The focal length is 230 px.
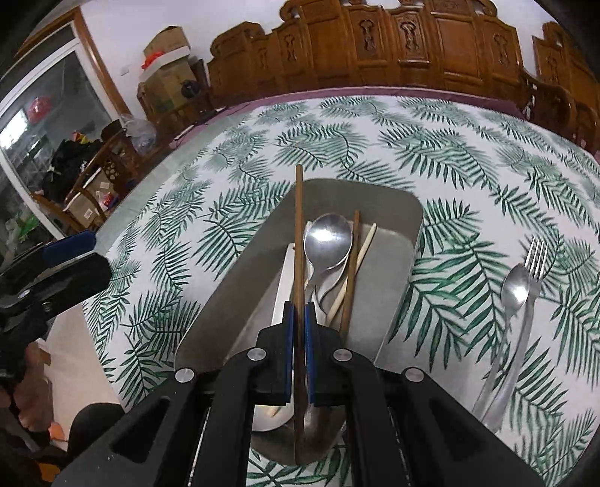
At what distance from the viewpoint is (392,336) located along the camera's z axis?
0.513 ft

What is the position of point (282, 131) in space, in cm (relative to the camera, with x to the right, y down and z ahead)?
(-3.5, -26.5, 45.5)

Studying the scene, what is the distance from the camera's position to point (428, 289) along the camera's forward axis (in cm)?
16.9

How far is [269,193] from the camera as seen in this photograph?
316 mm

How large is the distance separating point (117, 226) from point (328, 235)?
22.96 inches

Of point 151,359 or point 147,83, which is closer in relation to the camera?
point 151,359

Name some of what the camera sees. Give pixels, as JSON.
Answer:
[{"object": "chopstick", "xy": [298, 239]}]

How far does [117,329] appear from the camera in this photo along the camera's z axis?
0.244m

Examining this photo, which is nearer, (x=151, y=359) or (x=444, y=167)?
(x=151, y=359)

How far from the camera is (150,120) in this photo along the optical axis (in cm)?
142.3

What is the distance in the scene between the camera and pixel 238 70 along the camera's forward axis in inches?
48.88

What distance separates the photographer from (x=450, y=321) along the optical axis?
146 mm

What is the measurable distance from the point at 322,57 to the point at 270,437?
148.1cm

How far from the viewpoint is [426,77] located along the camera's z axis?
0.739 meters

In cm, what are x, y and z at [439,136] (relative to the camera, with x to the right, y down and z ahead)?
(23.4, -19.3, 29.7)

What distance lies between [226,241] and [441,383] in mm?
272

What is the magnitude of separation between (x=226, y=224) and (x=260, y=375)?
0.258 meters

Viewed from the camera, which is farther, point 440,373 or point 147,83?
point 147,83
